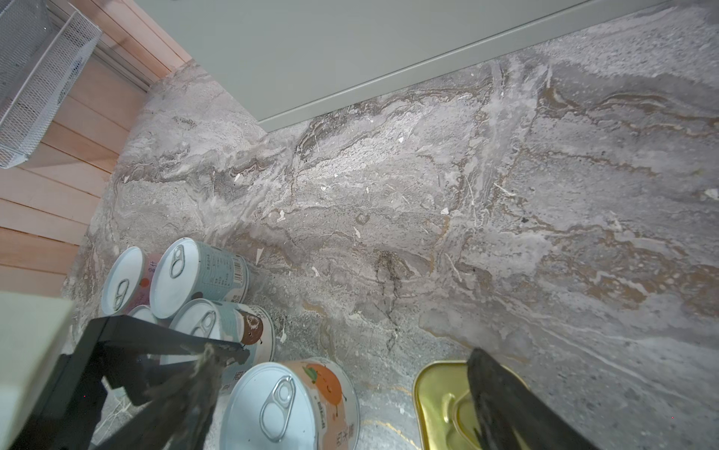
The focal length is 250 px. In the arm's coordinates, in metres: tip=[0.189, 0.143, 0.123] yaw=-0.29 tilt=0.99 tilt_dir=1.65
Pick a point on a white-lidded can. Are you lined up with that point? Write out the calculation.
White-lidded can: pixel (223, 321)
Going straight down, the gripper lands at: (413, 352)
Offset right in the picture ≈ -0.136 m
Offset up in the picture ≈ 0.022 m
Picture right, in the arm's axes = (cos(yaw), sin(yaw)) = (cos(-0.29), sin(-0.29)) = (0.958, -0.286)
Picture up, in the arm's axes = (-sin(yaw), cos(yaw)) = (0.286, 0.958)
Move = offset right × picture right + offset up × picture up = -0.136 × (0.958, -0.286) + 0.022 × (0.286, 0.958) = (-0.124, 0.060) m
Target = tip + move = (0.189, 0.143) + (-0.124, 0.060) = (0.065, 0.203) m
Length of the move = √((-0.124)² + 0.060²) = 0.138 m
Lined up (within 0.02 m)? 0.138 ≥ 0.02, so no
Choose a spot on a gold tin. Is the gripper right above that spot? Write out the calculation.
Gold tin: pixel (440, 391)
Going straight down, the gripper lands at: (413, 352)
Offset right in the picture ≈ 0.024 m
Offset up in the picture ≈ -0.016 m
Picture right, in the arm's axes = (cos(yaw), sin(yaw)) = (cos(-0.29), sin(-0.29)) = (0.958, -0.286)
Picture up, in the arm's axes = (-sin(yaw), cos(yaw)) = (0.286, 0.958)
Move = offset right × picture right + offset up × picture up = 0.024 × (0.958, -0.286) + (-0.016) × (0.286, 0.958) = (0.018, -0.022) m
Target = tip + move = (0.189, 0.143) + (0.018, -0.022) = (0.207, 0.121) m
Length of the move = √(0.018² + (-0.022)²) = 0.028 m
Lined up (within 0.02 m)? 0.028 ≥ 0.02, so no
